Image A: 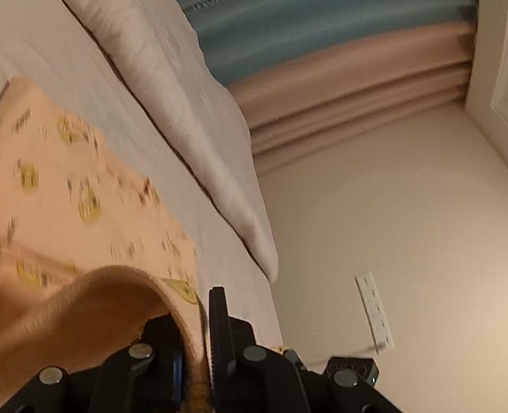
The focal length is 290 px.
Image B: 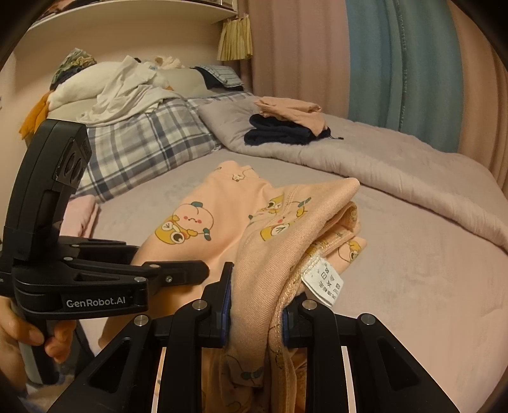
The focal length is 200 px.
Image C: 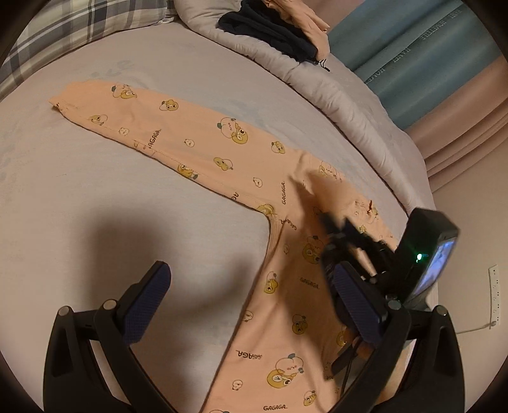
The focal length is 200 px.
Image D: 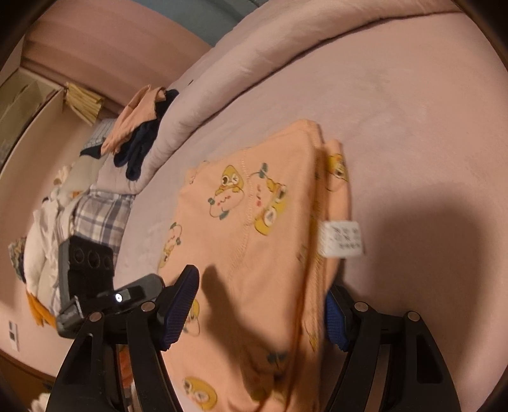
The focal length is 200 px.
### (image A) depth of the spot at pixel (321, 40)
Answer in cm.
roughly 113 centimeters

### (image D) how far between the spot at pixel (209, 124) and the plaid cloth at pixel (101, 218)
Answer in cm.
roughly 62 centimeters

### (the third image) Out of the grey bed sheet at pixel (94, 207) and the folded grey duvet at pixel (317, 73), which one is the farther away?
the folded grey duvet

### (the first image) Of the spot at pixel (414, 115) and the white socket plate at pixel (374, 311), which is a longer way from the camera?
the spot at pixel (414, 115)

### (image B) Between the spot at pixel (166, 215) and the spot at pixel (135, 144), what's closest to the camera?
the spot at pixel (166, 215)

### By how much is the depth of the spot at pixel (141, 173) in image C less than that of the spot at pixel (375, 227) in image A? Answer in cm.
132 centimeters

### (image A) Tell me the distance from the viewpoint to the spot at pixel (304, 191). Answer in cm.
roughly 165 centimeters

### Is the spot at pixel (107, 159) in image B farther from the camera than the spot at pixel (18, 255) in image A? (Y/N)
Y

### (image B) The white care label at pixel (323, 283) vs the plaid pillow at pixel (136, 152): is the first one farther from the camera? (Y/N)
N

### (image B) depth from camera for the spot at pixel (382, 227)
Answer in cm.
roughly 36 centimeters

